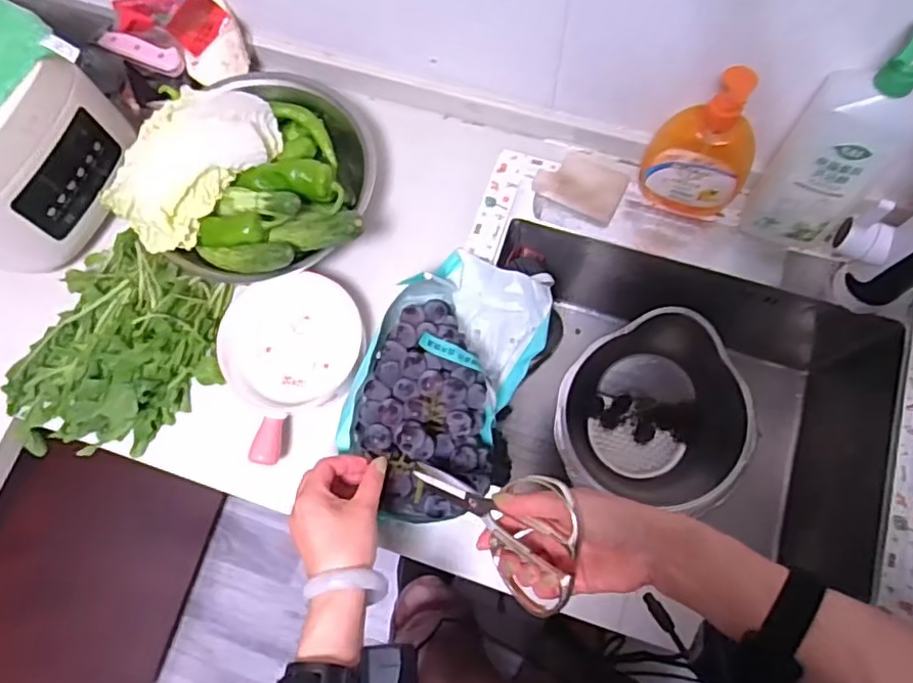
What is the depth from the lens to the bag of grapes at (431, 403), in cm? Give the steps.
Edge pixels: (481, 257), (391, 516)
Real span across the line of sight ≈ 27.5 cm
Span in pixels = √((481 − 391)² + (516 − 257)²) = 274 px
Focal length ≈ 630 px
Distance = focal length × real span / span in pixels = 630 × 27.5 / 274 = 63.2 cm
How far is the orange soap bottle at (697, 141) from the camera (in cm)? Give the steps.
Edge pixels: (642, 194), (758, 78)
Real span across the line of sight ≈ 17.3 cm
Span in pixels = √((758 − 642)² + (194 − 78)²) = 164 px
Distance = focal length × real span / span in pixels = 630 × 17.3 / 164 = 66.5 cm
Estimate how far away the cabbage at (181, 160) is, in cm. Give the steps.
Edge pixels: (268, 104), (140, 243)
Real span across the line of sight ≈ 20.1 cm
Span in pixels = √((268 − 140)² + (243 − 104)²) = 189 px
Distance = focal length × real span / span in pixels = 630 × 20.1 / 189 = 67.0 cm
